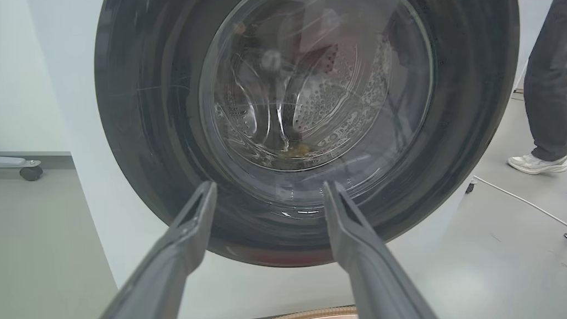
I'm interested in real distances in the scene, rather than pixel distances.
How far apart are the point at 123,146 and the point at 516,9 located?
464mm

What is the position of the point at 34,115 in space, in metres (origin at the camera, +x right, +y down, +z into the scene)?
(-0.789, -0.144, 0.805)

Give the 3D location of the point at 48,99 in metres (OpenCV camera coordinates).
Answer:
(-0.722, -0.188, 0.789)

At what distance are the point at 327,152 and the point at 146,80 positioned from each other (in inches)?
10.92

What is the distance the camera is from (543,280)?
33.58 inches

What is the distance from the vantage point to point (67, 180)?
0.841m

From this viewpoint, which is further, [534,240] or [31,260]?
[534,240]

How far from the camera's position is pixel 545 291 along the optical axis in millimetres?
813

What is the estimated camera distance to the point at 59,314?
0.470 m

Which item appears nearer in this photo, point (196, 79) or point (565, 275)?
point (196, 79)

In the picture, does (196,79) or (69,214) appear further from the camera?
(69,214)

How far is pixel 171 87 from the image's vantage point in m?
0.293

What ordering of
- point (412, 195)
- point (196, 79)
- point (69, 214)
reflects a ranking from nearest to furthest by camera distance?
point (196, 79)
point (412, 195)
point (69, 214)

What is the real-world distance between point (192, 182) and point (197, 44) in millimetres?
165

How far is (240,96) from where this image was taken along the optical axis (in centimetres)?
36.2

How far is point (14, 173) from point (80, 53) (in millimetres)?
904

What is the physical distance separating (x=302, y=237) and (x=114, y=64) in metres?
0.334

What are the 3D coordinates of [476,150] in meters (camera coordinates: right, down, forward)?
(0.278, -0.013, 0.404)

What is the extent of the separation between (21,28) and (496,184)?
1982mm

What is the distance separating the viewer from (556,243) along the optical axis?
105.1cm

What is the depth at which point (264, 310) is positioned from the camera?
1.832 ft

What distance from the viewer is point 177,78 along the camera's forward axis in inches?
11.49

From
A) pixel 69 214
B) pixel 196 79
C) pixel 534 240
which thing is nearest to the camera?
pixel 196 79
